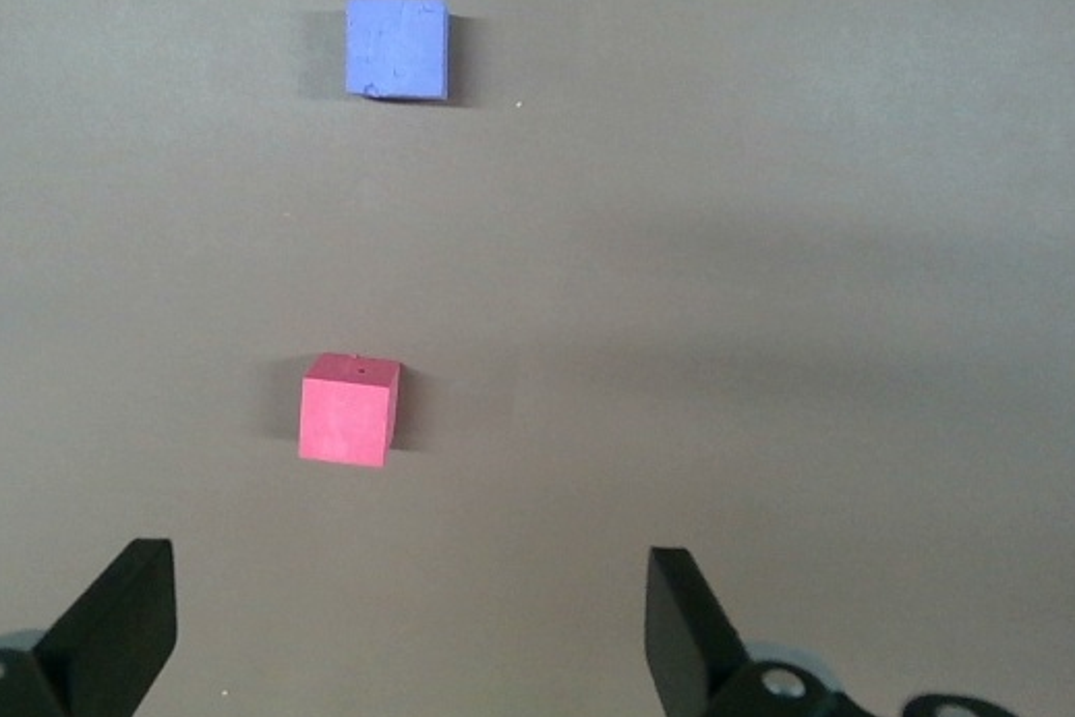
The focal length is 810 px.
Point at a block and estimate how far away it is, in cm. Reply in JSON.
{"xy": [398, 36], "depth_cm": 50.0}
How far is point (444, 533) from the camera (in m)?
0.627
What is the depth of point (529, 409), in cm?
60.5
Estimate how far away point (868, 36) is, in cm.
54.4
